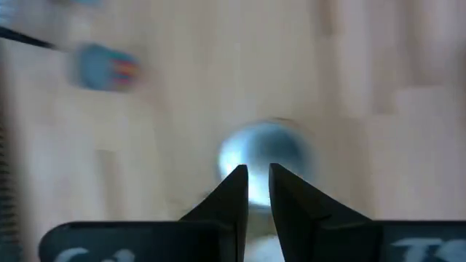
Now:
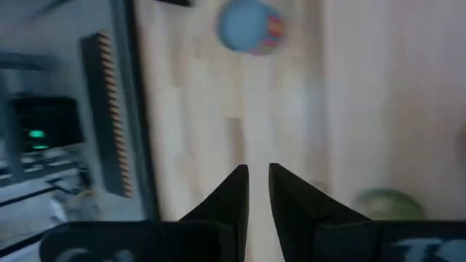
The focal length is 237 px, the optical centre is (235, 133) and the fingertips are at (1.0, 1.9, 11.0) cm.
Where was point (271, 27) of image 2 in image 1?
[120, 68]
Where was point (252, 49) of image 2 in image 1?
[104, 87]
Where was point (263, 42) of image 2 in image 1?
[114, 80]
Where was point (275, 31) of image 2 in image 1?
[125, 71]
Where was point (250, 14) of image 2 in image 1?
[102, 57]
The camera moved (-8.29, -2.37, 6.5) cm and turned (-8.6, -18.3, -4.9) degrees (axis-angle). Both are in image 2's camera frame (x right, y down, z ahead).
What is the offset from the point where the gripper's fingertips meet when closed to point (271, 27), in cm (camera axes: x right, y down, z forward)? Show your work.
In image 1: (120, 68)
Lens distortion: small
Corrected for the turn = (120, 68) rotated by (8.6, 18.3, 4.9) degrees = (207, 29)
Disparity in x = 207 - 271 = -64 px
Pixels from centre = 207 - 235 = -28 px
Depth = (focal length * move right - pixels from centre * move ahead) / disparity = (237 * (-8.29) - (-28) * 6.5) / (-64) = (-1964.73 - (-182)) / (-64) = -1782.73 / (-64) = 27.9 cm
Right of the camera ~ 4.3 cm
Down from the camera ~ -12.6 cm
From the fingertips = (right, down, depth) - fingertips = (4.3, -12.6, 27.9) - (1.0, 1.9, 11.0) = (3.3, -14.5, 16.9) cm
Is that point where the fingertips would close? no
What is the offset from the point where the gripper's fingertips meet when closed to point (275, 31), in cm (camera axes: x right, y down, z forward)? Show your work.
In image 1: (125, 71)
Lens distortion: small
Corrected for the turn = (125, 71) rotated by (8.6, 18.3, 4.9) degrees = (211, 32)
Disparity in x = 211 - 275 = -64 px
Pixels from centre = 211 - 235 = -24 px
Depth = (focal length * move right - pixels from centre * move ahead) / disparity = (237 * (-8.29) - (-24) * 6.5) / (-64) = (-1964.73 - (-156)) / (-64) = -1808.73 / (-64) = 28.3 cm
Right of the camera = (x - centre x) * depth / focal length = (275 - 235) * 28.3 / 237 = 4.8 cm
Down from the camera = (y - centre y) * depth / focal length = (31 - 133) * 28.3 / 237 = -12.2 cm
From the fingertips = (right, down, depth) - fingertips = (4.8, -12.2, 28.3) - (1.0, 1.9, 11.0) = (3.8, -14.1, 17.3) cm
Is that point where the fingertips would close? no
